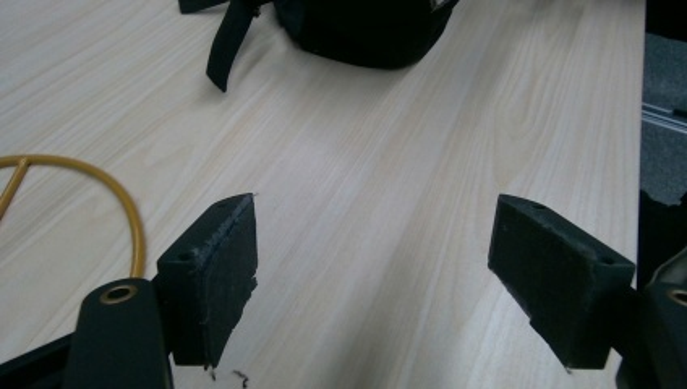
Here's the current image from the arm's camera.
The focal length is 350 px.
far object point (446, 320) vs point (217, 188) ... Point (217, 188).
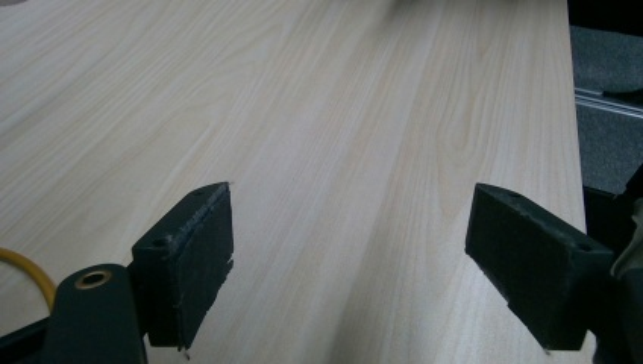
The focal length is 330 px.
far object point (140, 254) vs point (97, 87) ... Point (97, 87).
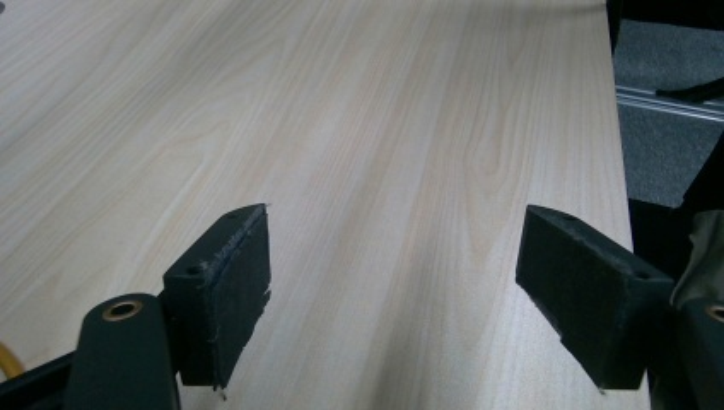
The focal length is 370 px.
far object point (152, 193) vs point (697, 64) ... Point (697, 64).
